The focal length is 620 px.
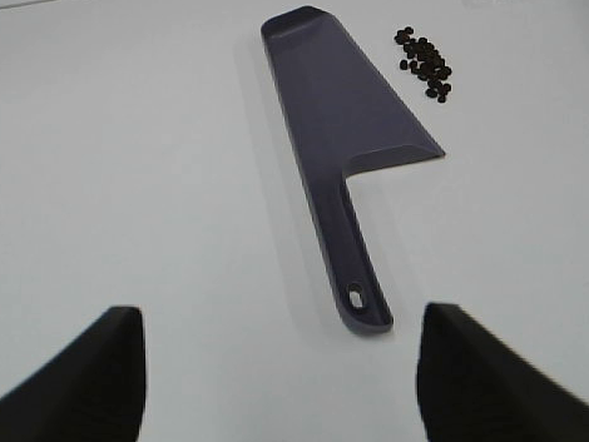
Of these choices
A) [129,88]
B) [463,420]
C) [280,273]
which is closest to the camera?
[463,420]

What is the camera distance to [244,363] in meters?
0.395

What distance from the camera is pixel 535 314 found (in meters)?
0.408

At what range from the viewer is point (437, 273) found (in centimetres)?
43.0

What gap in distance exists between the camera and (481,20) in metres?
0.602

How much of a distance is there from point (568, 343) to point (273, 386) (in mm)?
184

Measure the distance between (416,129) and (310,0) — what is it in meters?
0.218

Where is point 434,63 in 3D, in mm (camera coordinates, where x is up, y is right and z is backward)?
(143, 127, -559)

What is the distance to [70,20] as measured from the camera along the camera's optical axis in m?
0.635

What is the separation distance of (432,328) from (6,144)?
50.2cm

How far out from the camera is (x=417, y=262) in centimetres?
43.6

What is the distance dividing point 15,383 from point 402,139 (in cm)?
33.1

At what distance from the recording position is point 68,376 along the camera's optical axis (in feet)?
0.294

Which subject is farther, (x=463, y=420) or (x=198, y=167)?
(x=198, y=167)

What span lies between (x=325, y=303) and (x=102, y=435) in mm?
327

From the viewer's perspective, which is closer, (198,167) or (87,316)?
(87,316)

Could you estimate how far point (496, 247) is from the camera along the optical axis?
0.441 m

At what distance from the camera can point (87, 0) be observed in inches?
25.88

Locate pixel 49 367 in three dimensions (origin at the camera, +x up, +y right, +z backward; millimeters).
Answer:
(-22, -36, -93)

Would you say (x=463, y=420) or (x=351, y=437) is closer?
(x=463, y=420)

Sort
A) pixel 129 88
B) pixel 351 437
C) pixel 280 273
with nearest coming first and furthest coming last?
pixel 351 437
pixel 280 273
pixel 129 88

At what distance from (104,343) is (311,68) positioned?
1.616ft

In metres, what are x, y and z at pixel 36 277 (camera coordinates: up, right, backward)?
(-0.040, -0.183, -0.442)
